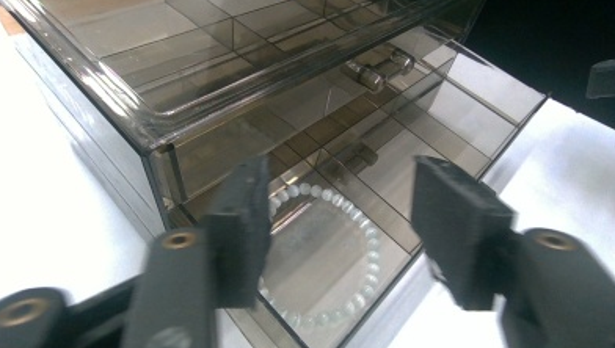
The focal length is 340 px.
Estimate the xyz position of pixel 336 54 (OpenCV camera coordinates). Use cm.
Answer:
(1.1, -4.6, 13.2)

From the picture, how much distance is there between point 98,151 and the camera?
0.136 meters

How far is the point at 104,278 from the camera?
0.166 m

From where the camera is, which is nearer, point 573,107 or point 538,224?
point 538,224

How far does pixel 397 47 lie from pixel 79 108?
0.137 meters

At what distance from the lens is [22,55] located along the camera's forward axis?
160 millimetres

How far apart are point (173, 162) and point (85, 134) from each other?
0.223 ft

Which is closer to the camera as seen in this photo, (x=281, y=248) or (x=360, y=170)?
(x=281, y=248)

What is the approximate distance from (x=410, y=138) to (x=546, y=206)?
0.348 feet

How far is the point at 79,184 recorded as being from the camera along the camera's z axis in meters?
0.198

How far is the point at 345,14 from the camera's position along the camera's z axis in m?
0.227

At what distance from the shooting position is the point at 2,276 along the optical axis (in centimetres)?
16.1

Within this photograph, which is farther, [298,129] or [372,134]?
[372,134]

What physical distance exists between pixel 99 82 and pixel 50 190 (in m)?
0.130

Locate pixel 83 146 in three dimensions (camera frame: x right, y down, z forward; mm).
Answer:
(-107, -13, 162)

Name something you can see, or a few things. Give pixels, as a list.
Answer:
- white bead bracelet [372, 240]

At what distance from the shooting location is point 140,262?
0.569 feet

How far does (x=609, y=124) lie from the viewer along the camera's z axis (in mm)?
317
